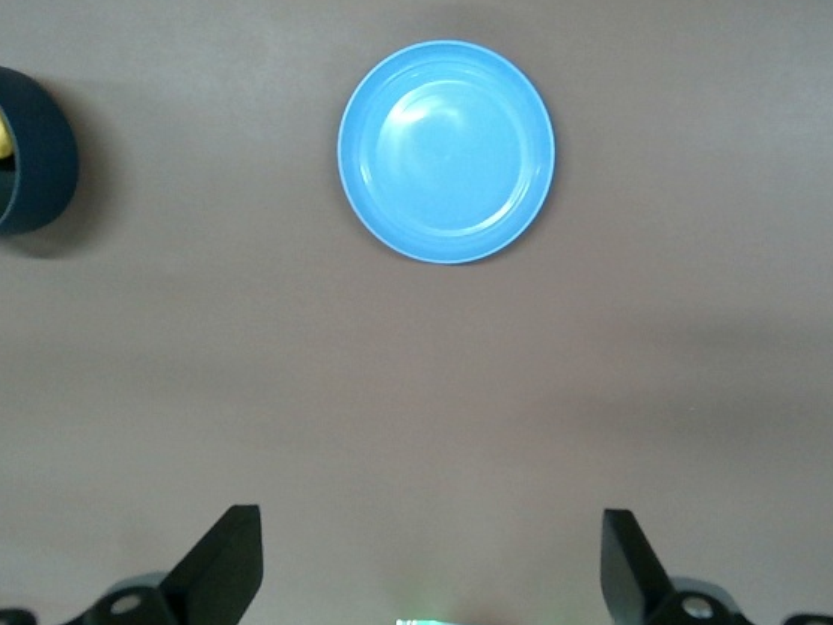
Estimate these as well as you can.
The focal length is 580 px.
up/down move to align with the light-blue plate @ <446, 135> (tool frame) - up 17.8 centimeters
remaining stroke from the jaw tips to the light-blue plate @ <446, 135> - 40.5 centimeters
